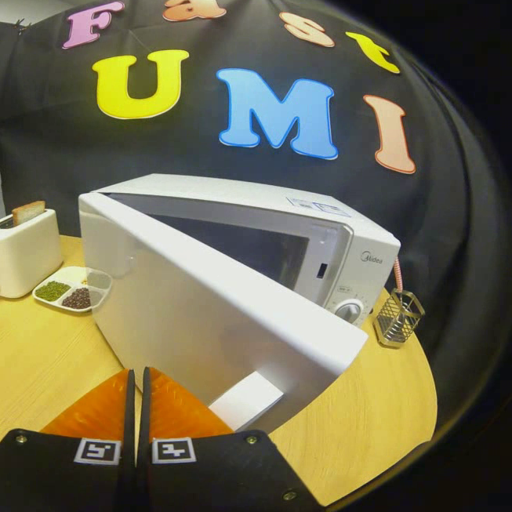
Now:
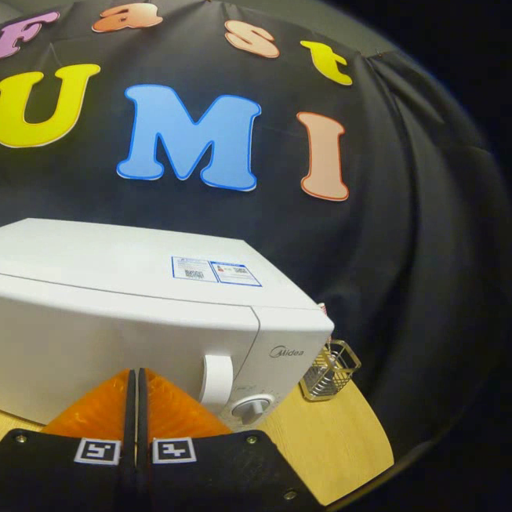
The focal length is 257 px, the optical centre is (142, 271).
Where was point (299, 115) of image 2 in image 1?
[366, 98]
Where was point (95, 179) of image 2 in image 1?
[199, 146]
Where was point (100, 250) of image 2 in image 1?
[239, 191]
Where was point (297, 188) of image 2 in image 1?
[372, 160]
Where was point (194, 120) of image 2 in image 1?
[280, 99]
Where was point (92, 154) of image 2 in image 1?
[194, 125]
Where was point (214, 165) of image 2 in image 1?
[301, 137]
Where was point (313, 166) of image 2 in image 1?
[383, 142]
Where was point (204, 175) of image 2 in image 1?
[293, 144]
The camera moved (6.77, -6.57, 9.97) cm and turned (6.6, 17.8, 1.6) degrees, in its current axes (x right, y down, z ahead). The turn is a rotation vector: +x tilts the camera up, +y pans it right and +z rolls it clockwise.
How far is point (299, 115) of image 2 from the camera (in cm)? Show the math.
In image 1: (366, 98)
Lens distortion: too large to triangulate
Depth by eye ≈ 45.9 cm
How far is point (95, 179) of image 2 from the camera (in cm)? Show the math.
In image 1: (199, 146)
Lens distortion: too large to triangulate
Depth by eye ≈ 58.3 cm
